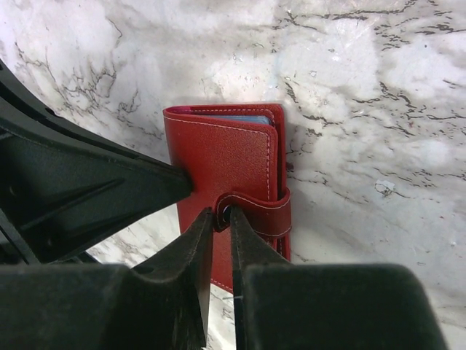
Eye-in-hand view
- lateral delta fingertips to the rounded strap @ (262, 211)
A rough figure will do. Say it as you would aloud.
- Two centimetres right
